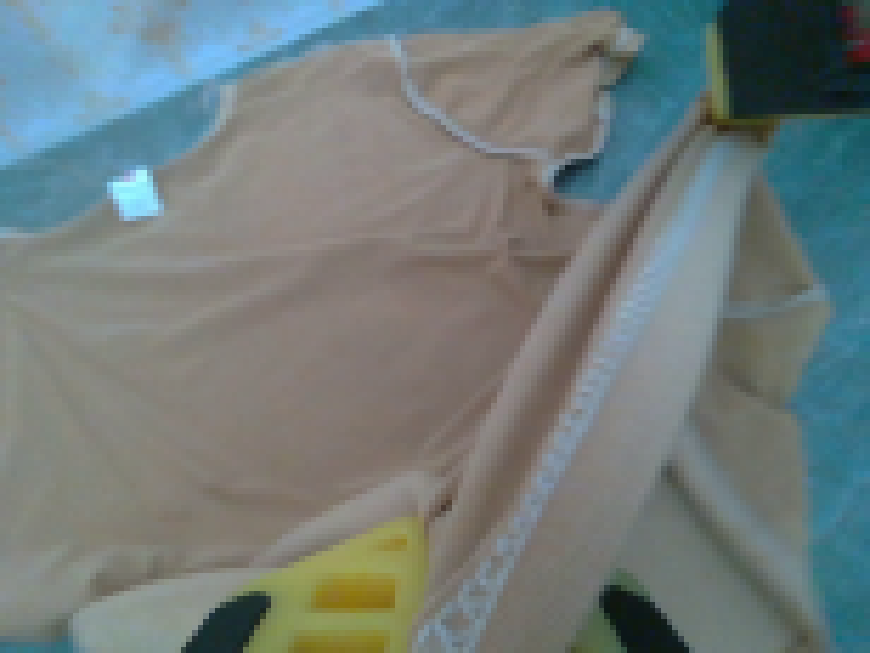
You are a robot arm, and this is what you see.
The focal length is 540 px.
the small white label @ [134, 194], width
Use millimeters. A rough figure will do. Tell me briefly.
31mm wide.

